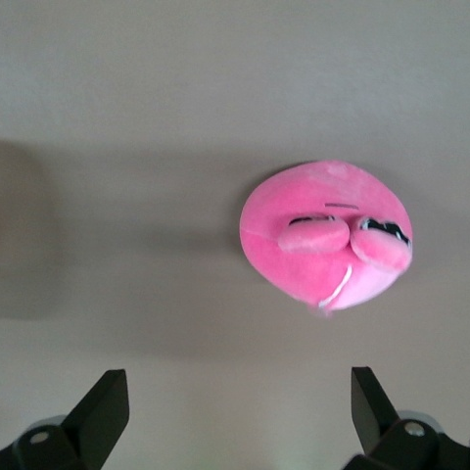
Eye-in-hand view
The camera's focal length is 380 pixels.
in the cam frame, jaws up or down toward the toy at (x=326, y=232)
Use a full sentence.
From the wrist cam's viewpoint, getting the tool on the toy at (x=326, y=232) means going up.

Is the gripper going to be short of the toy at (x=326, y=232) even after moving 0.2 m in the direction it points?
No.

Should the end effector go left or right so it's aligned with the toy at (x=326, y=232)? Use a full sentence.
With the gripper as reference, the toy at (x=326, y=232) sits to the right.

